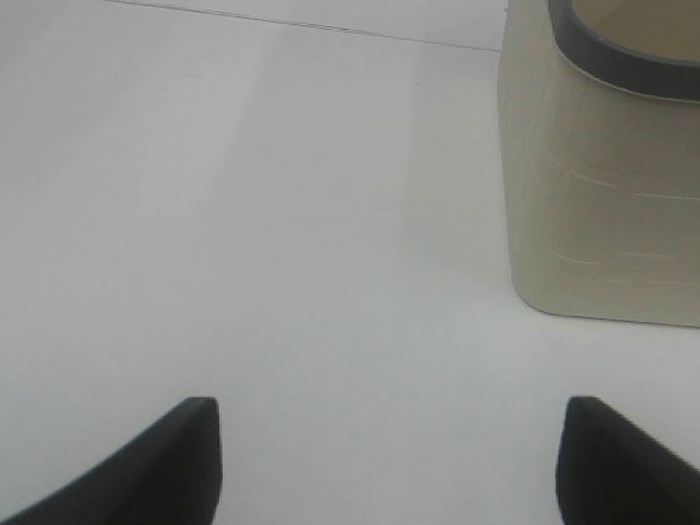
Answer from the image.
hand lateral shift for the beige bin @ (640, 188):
right by 14.3 cm
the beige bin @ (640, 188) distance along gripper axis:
23.9 cm
